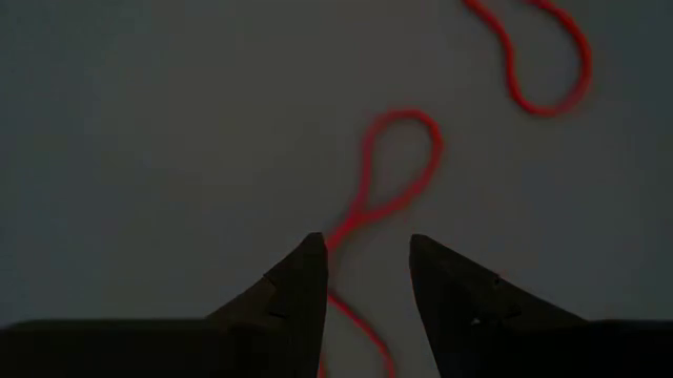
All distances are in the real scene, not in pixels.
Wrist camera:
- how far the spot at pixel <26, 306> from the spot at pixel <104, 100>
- About 3.6in, straight-line.
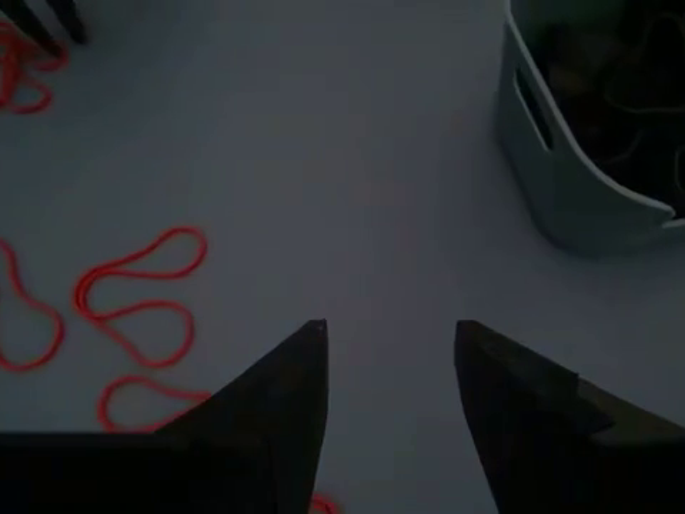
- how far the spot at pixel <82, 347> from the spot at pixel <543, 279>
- About 9.7in, straight-line.
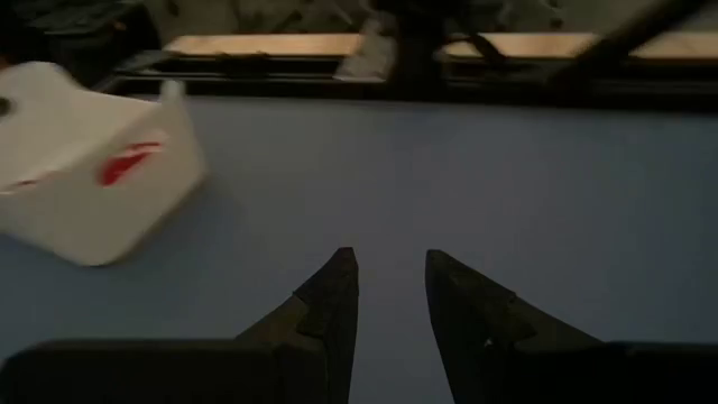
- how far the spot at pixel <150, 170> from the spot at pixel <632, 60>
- About 17.2in, straight-line.
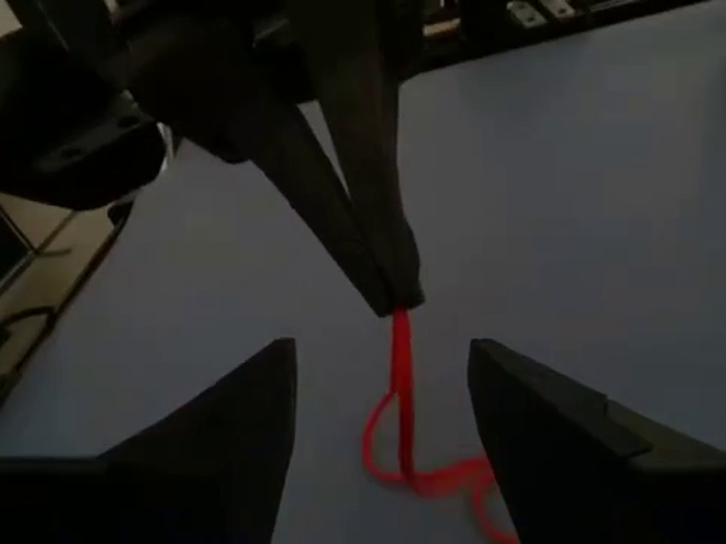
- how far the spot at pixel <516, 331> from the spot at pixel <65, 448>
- About 9.6in, straight-line.
